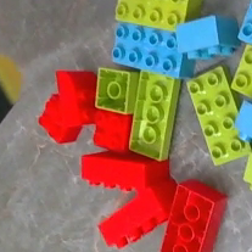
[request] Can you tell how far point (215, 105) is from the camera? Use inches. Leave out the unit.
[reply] 12.8
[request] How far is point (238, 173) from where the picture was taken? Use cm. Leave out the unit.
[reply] 33.0
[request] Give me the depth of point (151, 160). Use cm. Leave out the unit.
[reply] 35.9
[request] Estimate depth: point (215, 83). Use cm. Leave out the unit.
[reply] 32.3
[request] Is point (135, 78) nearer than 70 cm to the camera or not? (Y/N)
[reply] Y
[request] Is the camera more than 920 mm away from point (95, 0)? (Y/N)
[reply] N
